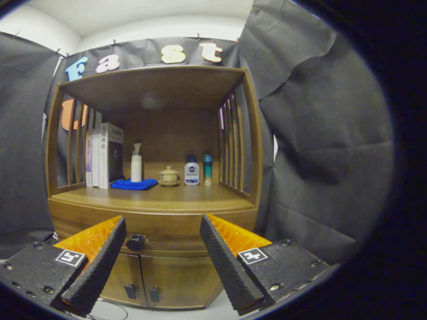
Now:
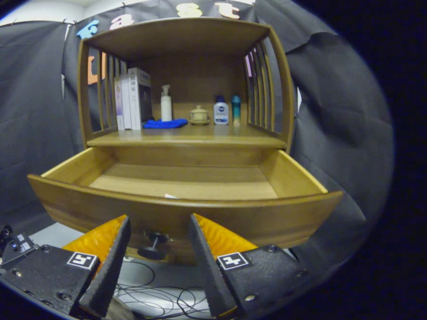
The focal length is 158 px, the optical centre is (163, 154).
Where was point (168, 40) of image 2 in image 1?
[142, 93]
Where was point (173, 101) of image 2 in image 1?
[144, 160]
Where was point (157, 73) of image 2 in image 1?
[130, 127]
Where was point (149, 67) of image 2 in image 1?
[124, 121]
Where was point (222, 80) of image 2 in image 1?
[194, 137]
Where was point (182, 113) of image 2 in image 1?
[153, 173]
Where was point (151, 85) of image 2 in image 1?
[124, 141]
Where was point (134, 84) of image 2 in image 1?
[104, 141]
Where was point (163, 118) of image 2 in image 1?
[133, 178]
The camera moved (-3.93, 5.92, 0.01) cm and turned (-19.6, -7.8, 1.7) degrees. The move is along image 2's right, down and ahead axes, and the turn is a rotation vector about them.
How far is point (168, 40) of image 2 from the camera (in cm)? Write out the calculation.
Match in image 1: (142, 93)
Lens distortion: too large to triangulate
Depth by eye: about 40.1 cm
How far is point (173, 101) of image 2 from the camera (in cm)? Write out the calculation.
Match in image 1: (144, 160)
Lens distortion: too large to triangulate
Depth by eye: about 64.9 cm
